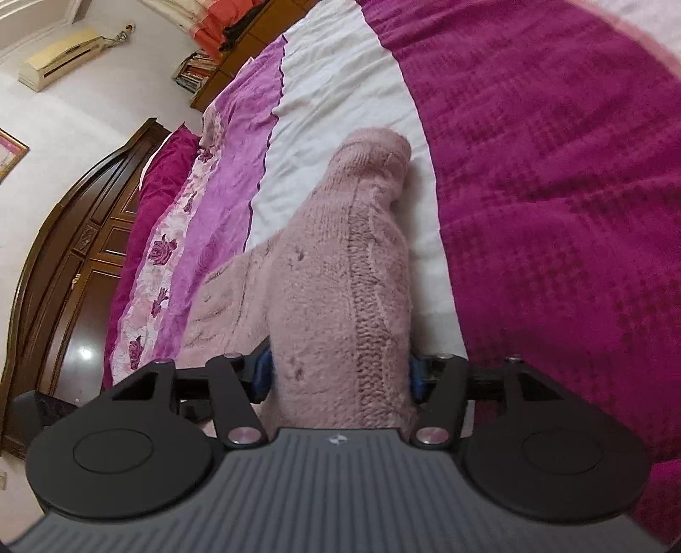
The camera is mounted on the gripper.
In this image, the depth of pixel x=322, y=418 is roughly 0.092 m.
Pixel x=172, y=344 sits 0.523 m from the camera.
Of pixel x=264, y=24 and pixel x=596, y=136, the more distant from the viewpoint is pixel x=264, y=24.
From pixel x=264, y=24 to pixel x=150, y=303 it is 2.075 m.
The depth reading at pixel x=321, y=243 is 0.145 m.
